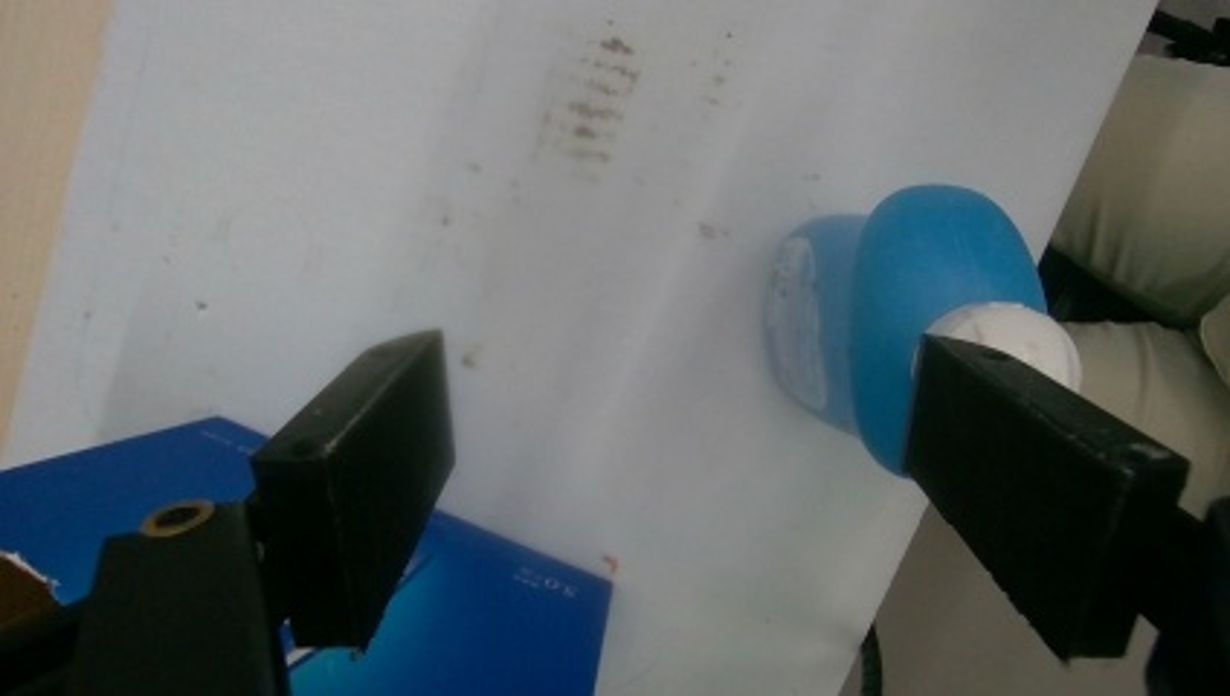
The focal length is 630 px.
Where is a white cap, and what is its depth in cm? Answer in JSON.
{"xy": [1005, 326], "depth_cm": 13.5}
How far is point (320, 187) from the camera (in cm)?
33.7
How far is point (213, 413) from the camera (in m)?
0.36
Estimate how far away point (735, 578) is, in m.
0.34
